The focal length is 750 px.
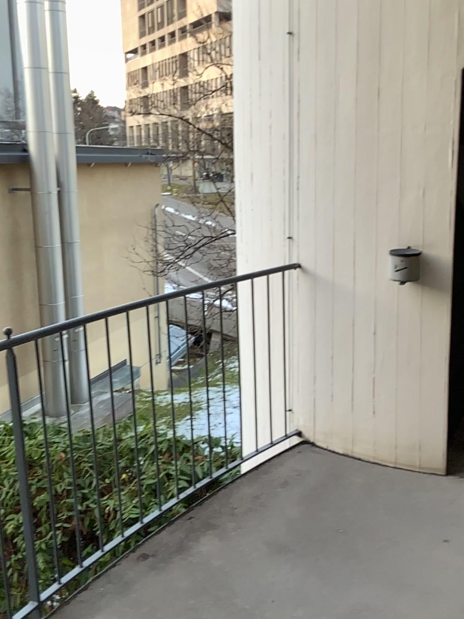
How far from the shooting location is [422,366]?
3.72 meters

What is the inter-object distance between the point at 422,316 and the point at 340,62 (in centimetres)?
132

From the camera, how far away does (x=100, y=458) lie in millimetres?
3039

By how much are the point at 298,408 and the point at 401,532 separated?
3.80ft

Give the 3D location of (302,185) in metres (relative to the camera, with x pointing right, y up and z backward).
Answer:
(0.37, 0.66, -3.95)

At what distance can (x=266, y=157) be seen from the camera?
4.11m

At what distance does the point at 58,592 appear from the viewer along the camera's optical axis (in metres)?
2.79

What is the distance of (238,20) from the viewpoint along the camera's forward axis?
4.40m

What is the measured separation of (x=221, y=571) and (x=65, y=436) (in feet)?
2.63

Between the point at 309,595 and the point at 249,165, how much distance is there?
7.89ft

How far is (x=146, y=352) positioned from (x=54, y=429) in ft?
1.99

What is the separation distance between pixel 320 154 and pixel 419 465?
1.67m

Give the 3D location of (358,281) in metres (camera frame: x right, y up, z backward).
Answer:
(0.65, 0.14, -3.83)

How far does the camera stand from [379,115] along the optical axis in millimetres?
3589

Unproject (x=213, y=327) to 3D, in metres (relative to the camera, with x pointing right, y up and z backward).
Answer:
(-0.09, -0.09, -3.66)

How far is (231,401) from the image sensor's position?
149 inches

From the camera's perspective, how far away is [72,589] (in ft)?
9.33

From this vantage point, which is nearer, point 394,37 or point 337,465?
point 394,37

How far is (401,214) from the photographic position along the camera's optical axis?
364 cm
